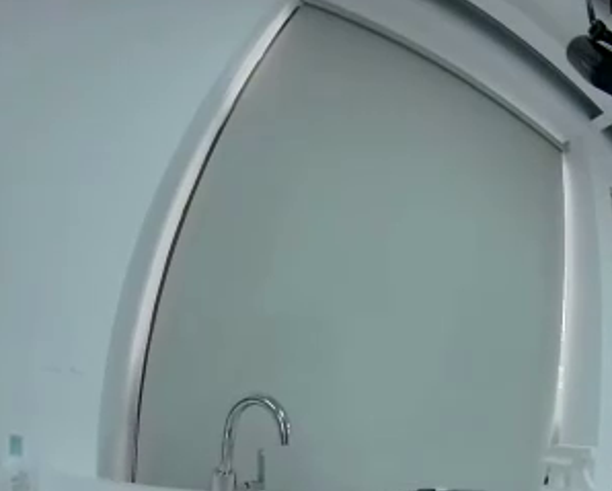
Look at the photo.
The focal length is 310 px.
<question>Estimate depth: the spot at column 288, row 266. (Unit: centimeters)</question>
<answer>90.4</answer>
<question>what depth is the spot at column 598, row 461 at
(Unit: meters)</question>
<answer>0.636</answer>
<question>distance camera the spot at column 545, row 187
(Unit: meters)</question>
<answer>1.296</answer>
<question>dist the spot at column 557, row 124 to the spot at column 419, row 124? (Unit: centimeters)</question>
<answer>95.9</answer>
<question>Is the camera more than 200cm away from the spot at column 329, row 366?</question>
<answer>No</answer>
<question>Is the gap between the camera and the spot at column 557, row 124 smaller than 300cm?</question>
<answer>Yes</answer>
